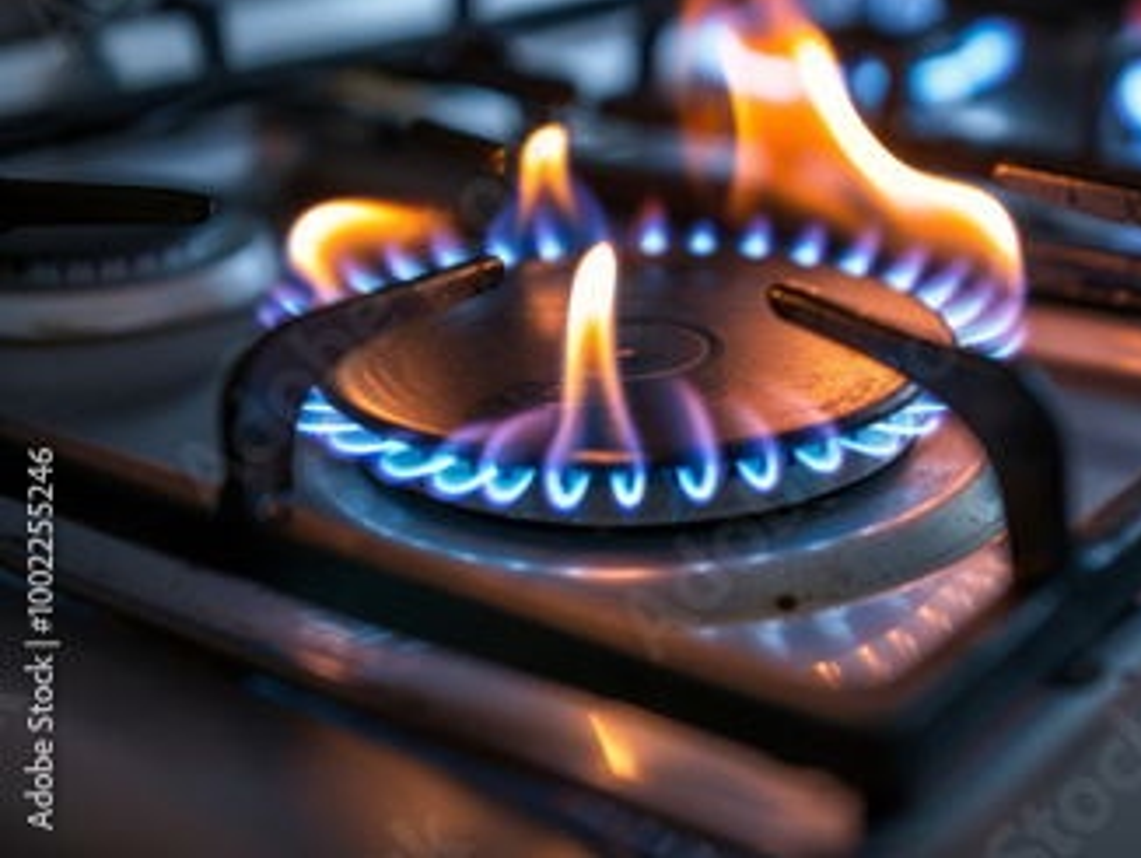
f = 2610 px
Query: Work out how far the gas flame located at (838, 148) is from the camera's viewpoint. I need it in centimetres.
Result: It's roughly 44.6 centimetres from the lens.
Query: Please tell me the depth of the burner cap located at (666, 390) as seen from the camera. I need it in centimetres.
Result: Approximately 37.1 centimetres.
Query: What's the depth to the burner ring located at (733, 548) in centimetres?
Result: The camera is 35.2 centimetres from the burner ring located at (733, 548).
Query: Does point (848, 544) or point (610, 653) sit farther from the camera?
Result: Point (848, 544) is more distant.
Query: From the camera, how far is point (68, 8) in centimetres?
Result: Roughly 49.8 centimetres.
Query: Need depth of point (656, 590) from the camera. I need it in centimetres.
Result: 34.5 centimetres.
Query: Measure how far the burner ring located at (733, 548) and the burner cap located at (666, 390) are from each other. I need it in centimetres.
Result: approx 3.0 centimetres
